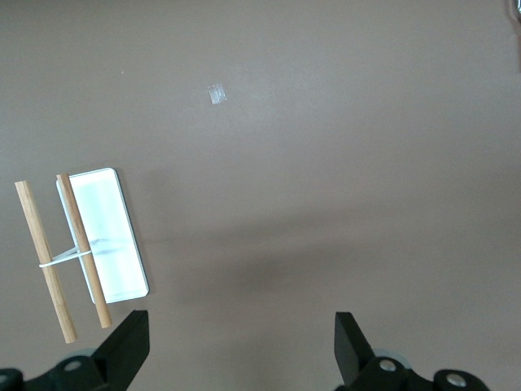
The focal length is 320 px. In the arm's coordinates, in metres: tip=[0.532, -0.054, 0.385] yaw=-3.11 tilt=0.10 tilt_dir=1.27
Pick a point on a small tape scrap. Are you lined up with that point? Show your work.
Small tape scrap: at (216, 94)
Where the gripper would land: (264, 194)
Offset right in the image: about -0.077 m
Offset up in the image: about 0.171 m
Image right, in the arm's axes = (cos(yaw), sin(yaw)) = (cos(-3.11), sin(-3.11)) = (-1.000, -0.032)
Image up, in the arm's axes = (-sin(yaw), cos(yaw)) = (0.032, -1.000)
Move = offset right * image right + offset up * image up = -0.077 * (-1.000, -0.032) + 0.171 * (0.032, -1.000) = (0.082, -0.169) m
Target = tip + move = (0.532, -0.054) + (0.082, -0.169) = (0.614, -0.223) m
Length of the move = sqrt(0.082^2 + (-0.169)^2) = 0.188 m
Lined up (within 0.02 m)? 0.188 >= 0.02, so no
